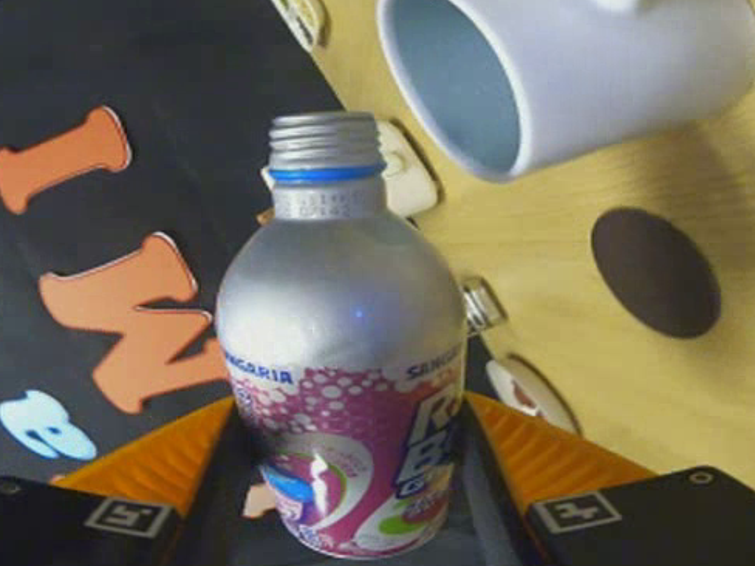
**What would you say the width of the bottle at (341,345) is?
A) 5.7 centimetres
B) 3.3 centimetres**
A)

